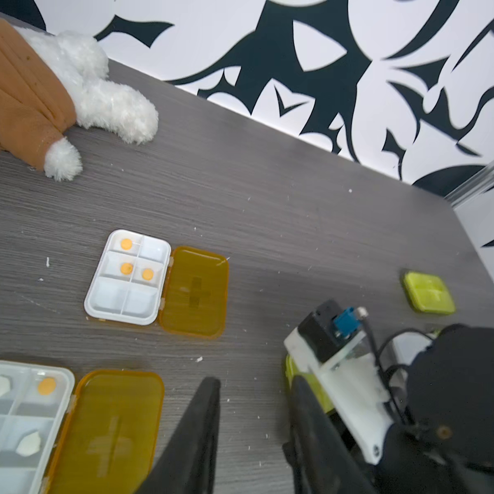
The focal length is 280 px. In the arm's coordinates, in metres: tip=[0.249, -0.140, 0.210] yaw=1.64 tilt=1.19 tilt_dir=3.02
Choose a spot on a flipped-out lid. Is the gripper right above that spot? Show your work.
Flipped-out lid: at (193, 309)
Spot straight below the gripper: (154, 440)
Gap right in the picture ≈ 0.021 m
Gap up in the picture ≈ 0.115 m
Picture right, in the arm's axes = (cos(yaw), sin(yaw)) = (cos(1.64), sin(1.64)) = (-0.069, 0.998)
Picture up, in the arm's axes = (-sin(yaw), cos(yaw)) = (-0.998, -0.069)
Move = gap right × picture right + gap up × picture up = 0.021 × (-0.069, 0.998) + 0.115 × (-0.998, -0.069) = (-0.116, 0.013) m
Goal = tip + move = (0.249, -0.140) + (-0.116, 0.013) = (0.133, -0.127) m
Distance to move = √((-0.116)² + 0.013²) = 0.117 m
Lined up (within 0.02 m)? 0.117 ≥ 0.02, so no
